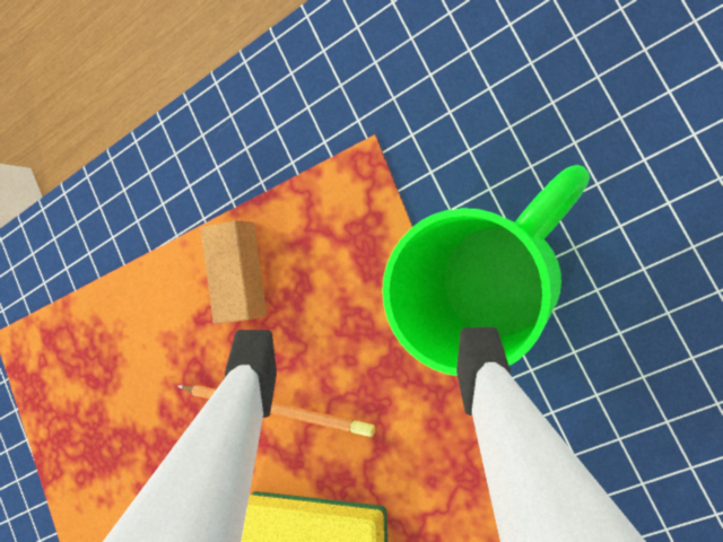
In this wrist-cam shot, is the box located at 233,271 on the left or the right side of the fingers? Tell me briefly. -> Confirmed: left.
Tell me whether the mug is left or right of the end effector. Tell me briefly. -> Right, that's it.
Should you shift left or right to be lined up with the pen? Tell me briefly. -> For the pen, it's left.
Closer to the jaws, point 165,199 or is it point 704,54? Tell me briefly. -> closer: point 704,54
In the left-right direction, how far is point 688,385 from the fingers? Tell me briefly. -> Best guess: 169 millimetres right.
